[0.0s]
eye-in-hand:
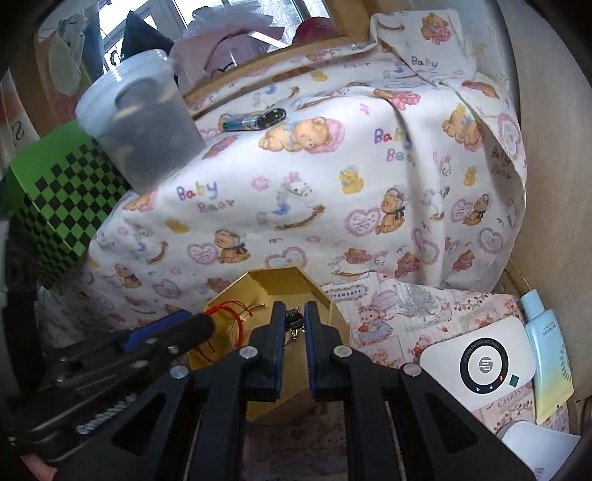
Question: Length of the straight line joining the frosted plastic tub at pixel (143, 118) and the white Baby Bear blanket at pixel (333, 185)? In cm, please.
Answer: 14.5 centimeters

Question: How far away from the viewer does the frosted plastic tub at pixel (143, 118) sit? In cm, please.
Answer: 11.5 centimeters

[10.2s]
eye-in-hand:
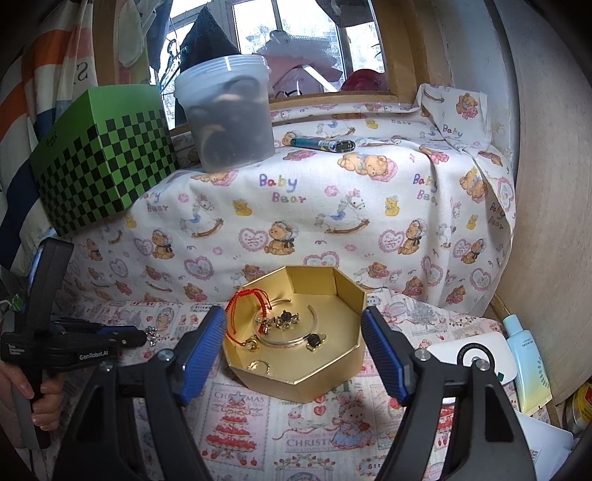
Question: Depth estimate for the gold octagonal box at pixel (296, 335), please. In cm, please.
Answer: 19.6 centimeters

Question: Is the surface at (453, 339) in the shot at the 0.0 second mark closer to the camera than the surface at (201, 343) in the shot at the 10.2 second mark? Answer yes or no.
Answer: no

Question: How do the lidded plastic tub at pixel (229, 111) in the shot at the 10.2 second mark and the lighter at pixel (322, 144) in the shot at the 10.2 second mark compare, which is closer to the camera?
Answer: the lidded plastic tub

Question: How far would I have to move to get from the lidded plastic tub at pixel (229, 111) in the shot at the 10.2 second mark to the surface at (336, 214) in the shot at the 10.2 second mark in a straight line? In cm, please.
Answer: 12.9 centimeters

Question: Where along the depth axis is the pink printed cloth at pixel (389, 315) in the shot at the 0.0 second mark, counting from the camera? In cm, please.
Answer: 16.4 centimeters

